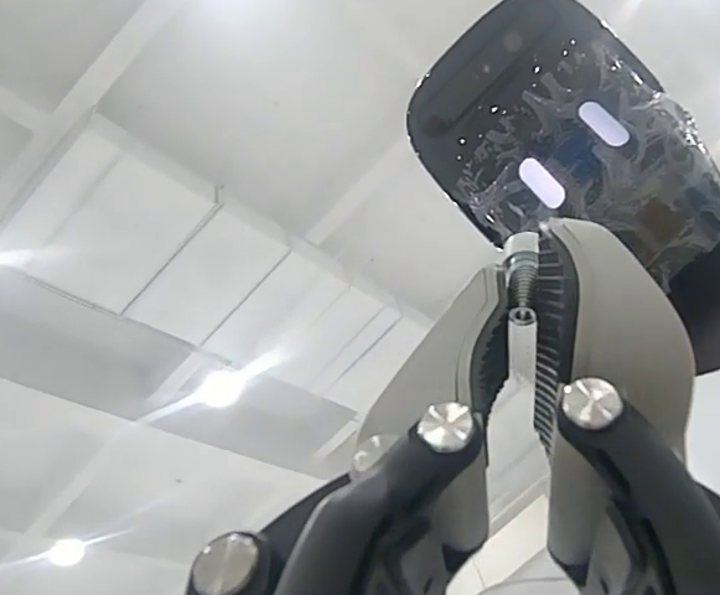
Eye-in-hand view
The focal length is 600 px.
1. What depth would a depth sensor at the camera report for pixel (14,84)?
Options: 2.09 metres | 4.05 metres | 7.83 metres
4.05 metres
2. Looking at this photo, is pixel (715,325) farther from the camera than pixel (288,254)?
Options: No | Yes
No
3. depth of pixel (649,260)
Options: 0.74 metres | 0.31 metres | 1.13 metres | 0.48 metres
0.31 metres
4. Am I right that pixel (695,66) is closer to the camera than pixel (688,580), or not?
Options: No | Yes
No
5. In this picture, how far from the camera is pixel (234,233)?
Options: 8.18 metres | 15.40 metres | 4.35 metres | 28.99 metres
4.35 metres
